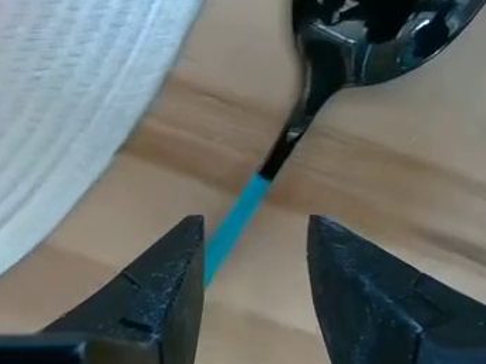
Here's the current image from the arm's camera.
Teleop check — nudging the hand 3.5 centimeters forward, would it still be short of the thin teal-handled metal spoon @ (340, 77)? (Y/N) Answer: N.
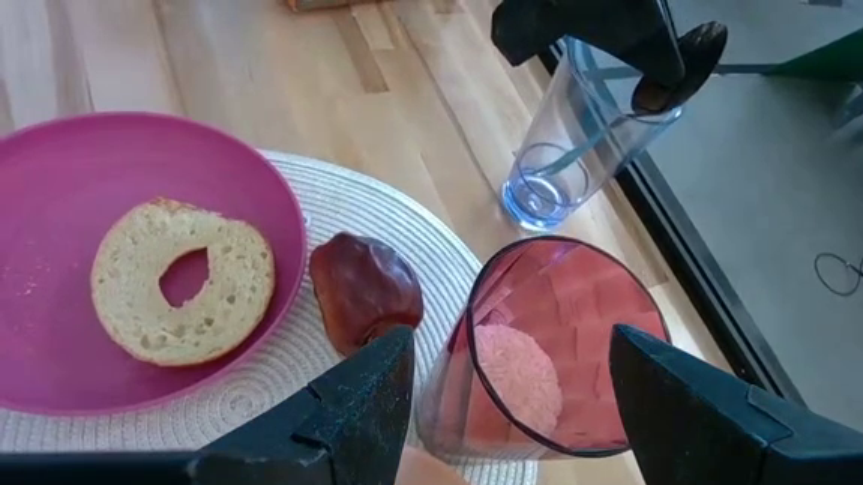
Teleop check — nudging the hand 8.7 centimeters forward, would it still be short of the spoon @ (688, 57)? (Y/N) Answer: Y.
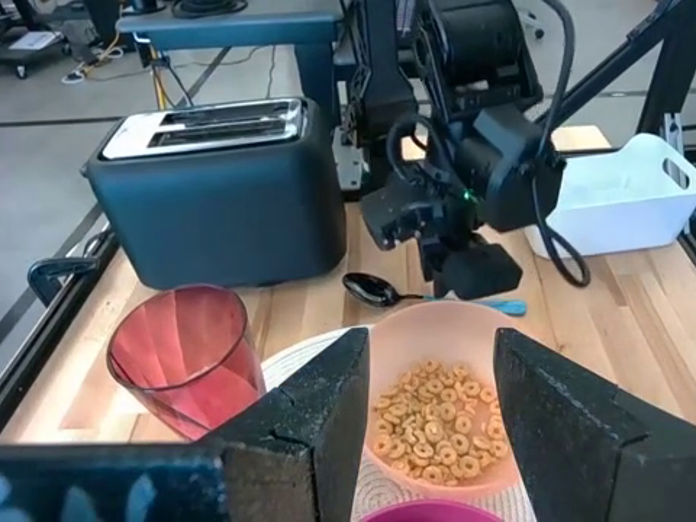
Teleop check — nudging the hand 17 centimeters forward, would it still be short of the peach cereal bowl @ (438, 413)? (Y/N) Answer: Y.
